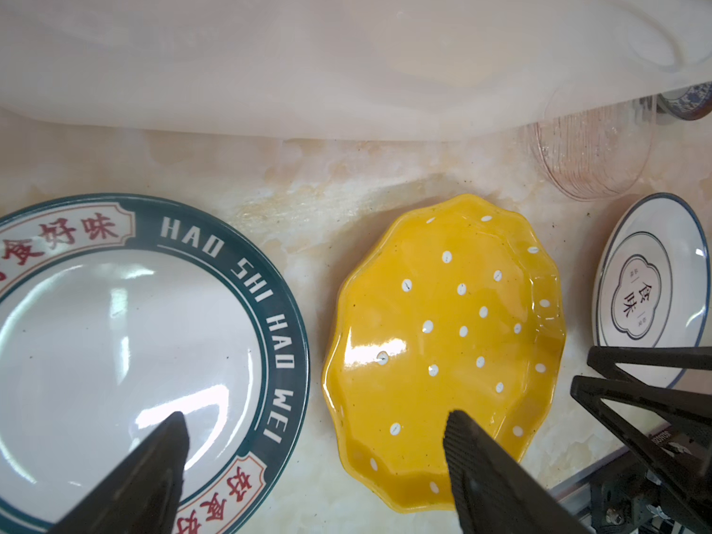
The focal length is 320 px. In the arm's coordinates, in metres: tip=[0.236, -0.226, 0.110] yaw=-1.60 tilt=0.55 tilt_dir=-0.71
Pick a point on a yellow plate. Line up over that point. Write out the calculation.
Yellow plate: at (449, 324)
Where the gripper would land: (261, 331)
Gap right in the picture ≈ 0.134 m
Gap up in the picture ≈ -0.009 m, ignoring height (the point only appears above the landing spot because of the viewpoint)
Picture right, in the arm's axes = (cos(yaw), sin(yaw)) = (cos(-1.60), sin(-1.60)) = (-0.029, -1.000)
Picture up, in the arm's axes = (-sin(yaw), cos(yaw)) = (1.000, -0.029)
Move = gap right × picture right + gap up × picture up = 0.134 × (-0.029, -1.000) + (-0.009) × (1.000, -0.029) = (-0.013, -0.134) m
New position = tip + move = (0.236, -0.226) + (-0.013, -0.134) = (0.223, -0.360) m
Distance to move = √((-0.013)² + (-0.134)²) = 0.135 m
Lined up before the move (within 0.02 m)? 0.135 ≥ 0.02, so no
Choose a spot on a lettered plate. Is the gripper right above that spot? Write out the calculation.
Lettered plate: at (105, 314)
Where the gripper would land: (261, 331)
Gap right in the picture ≈ -0.076 m
Gap up in the picture ≈ 0.016 m
Picture right, in the arm's axes = (cos(yaw), sin(yaw)) = (cos(-1.60), sin(-1.60)) = (-0.029, -1.000)
Picture up, in the arm's axes = (-sin(yaw), cos(yaw)) = (1.000, -0.029)
Move = gap right × picture right + gap up × picture up = -0.076 × (-0.029, -1.000) + 0.016 × (1.000, -0.029) = (0.018, 0.076) m
New position = tip + move = (0.236, -0.226) + (0.018, 0.076) = (0.254, -0.150) m
Distance to move = √(0.018² + 0.076²) = 0.078 m
Lined up (within 0.02 m)? 0.078 ≥ 0.02, so no
